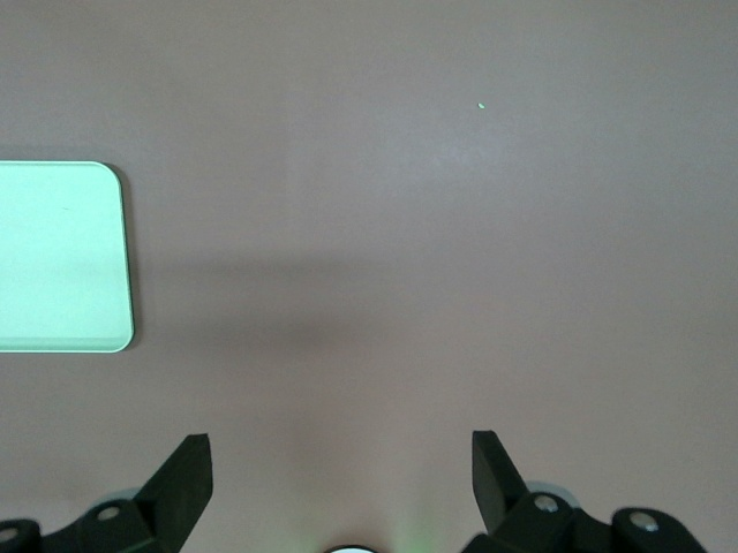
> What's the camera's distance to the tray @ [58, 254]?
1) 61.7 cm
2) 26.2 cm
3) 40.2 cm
1
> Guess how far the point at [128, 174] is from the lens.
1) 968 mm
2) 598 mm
2
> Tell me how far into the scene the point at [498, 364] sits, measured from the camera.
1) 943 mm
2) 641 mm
2
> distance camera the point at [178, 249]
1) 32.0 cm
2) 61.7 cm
2
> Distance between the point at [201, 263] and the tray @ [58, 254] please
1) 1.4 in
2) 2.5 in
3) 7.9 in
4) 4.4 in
3
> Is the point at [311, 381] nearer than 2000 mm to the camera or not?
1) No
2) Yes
2
